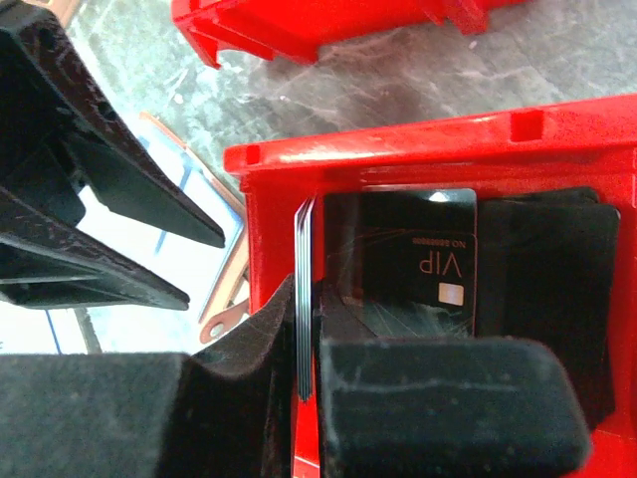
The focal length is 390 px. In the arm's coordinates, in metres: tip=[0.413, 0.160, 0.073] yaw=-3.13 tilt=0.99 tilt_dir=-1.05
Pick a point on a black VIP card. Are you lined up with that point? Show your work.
Black VIP card: at (418, 261)
Where the gripper would land if lowered vertically: (380, 266)
Error right in the image ≈ 0.019 m
Error up in the image ≈ 0.004 m
Image right, in the arm's axes = (cos(yaw), sin(yaw)) = (cos(-3.13), sin(-3.13)) = (-1.000, -0.012)
Image up, in the arm's axes = (-sin(yaw), cos(yaw)) = (0.012, -1.000)
Move = error right × image right + error up × image up = 0.019 × (-1.000, -0.012) + 0.004 × (0.012, -1.000) = (-0.019, -0.004) m
Target = tip + move = (0.413, 0.160) + (-0.019, -0.004) = (0.394, 0.156) m
Length of the move = √((-0.019)² + (-0.004)²) = 0.019 m
Lined up (within 0.02 m)? 0.019 < 0.02, so yes
